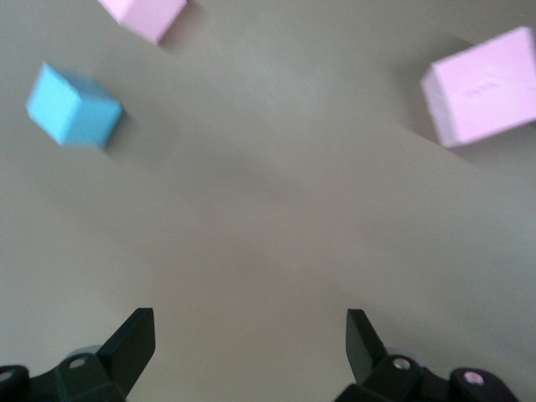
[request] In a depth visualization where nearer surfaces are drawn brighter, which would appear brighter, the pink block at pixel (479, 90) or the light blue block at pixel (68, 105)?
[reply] the pink block
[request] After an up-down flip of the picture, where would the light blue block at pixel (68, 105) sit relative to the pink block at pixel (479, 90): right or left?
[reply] left
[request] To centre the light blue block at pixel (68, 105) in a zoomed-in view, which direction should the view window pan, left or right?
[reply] left
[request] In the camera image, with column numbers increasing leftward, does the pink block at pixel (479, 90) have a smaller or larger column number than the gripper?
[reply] smaller
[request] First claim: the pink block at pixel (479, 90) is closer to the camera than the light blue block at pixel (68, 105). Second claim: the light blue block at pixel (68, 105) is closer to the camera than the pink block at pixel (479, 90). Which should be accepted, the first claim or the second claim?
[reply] the first claim
